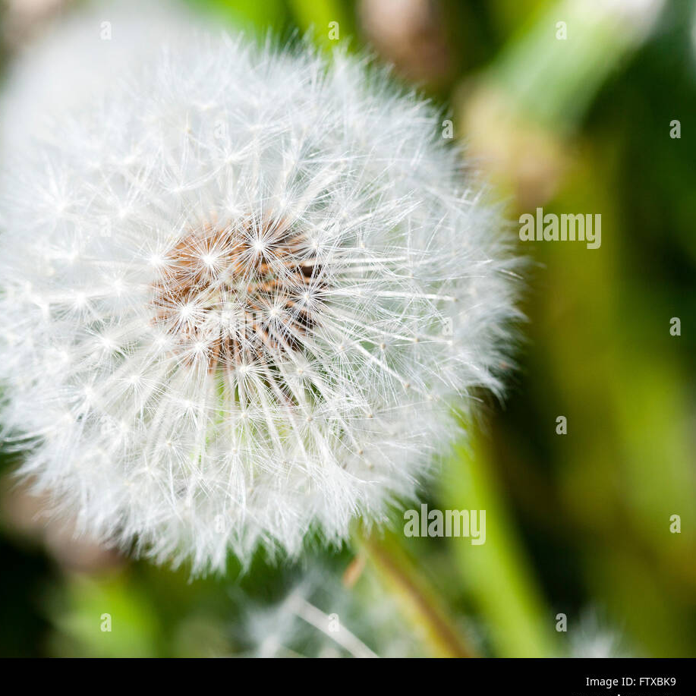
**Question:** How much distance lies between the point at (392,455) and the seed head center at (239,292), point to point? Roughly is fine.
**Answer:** 2 centimeters

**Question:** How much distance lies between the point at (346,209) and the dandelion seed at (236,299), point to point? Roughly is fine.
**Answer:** 1 centimeter

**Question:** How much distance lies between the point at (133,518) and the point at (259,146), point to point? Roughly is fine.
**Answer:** 3 centimeters

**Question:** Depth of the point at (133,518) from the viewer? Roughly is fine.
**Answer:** 8 centimeters

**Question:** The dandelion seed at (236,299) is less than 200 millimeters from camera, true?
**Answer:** Yes

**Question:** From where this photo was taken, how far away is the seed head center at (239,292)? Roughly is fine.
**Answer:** 8 centimeters

